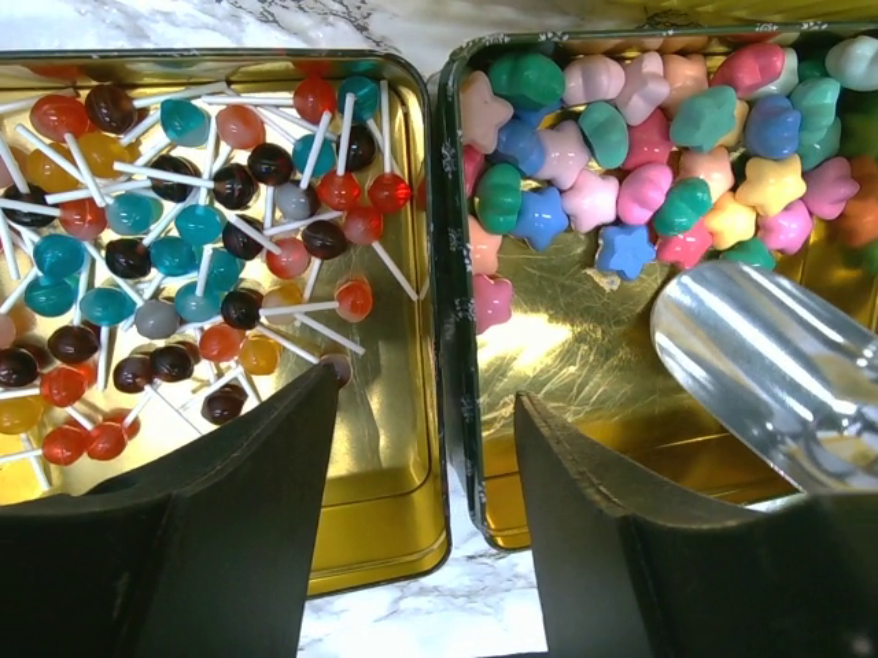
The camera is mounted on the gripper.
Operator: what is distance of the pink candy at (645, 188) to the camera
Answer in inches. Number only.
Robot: 7.8
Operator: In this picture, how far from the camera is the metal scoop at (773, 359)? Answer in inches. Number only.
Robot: 8.1
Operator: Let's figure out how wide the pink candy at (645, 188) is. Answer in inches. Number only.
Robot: 0.6
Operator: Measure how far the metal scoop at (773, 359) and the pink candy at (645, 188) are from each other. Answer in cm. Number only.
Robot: 8.3
